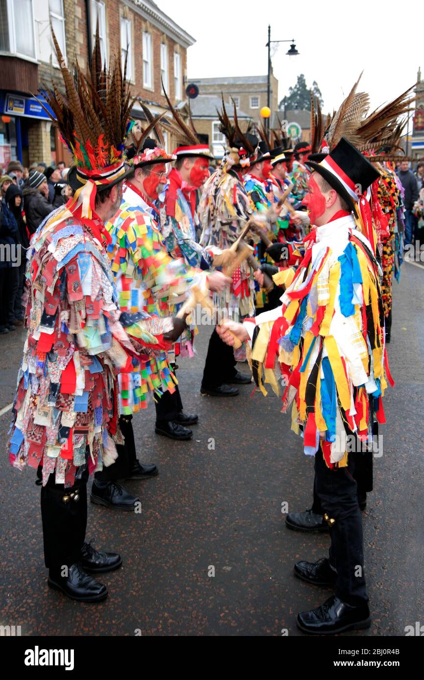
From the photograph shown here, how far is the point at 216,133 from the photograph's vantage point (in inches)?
1698

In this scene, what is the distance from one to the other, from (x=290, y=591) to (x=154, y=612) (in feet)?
2.16

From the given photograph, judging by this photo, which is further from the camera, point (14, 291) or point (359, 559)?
point (14, 291)

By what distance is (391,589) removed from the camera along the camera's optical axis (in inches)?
108

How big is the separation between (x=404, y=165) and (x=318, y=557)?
38.5 ft

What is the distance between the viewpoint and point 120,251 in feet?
11.0

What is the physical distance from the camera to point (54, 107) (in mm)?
2486

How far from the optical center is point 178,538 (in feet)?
10.4

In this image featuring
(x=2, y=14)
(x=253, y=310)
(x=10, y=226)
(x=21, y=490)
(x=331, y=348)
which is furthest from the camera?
(x=2, y=14)

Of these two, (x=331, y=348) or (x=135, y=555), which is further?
(x=135, y=555)

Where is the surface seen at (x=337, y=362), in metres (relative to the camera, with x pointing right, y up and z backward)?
(0.52, -0.09, -2.34)

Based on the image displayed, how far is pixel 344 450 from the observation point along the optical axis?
2.38m

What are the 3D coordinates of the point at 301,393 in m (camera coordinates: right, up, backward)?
(0.40, -0.24, -2.51)

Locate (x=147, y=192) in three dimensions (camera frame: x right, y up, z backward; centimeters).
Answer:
(-42, 97, -373)

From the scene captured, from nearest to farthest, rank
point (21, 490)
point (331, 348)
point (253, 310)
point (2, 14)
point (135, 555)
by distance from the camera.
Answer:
point (331, 348), point (135, 555), point (21, 490), point (253, 310), point (2, 14)

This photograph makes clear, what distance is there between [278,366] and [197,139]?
2.54 meters

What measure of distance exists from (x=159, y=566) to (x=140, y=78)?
876 inches

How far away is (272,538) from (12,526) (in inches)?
58.6

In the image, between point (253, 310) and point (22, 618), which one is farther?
point (253, 310)

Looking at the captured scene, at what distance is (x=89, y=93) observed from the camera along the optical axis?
2572 mm

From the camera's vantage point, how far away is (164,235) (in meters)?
4.09

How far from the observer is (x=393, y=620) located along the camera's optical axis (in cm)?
254

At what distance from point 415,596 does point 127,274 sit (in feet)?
7.59
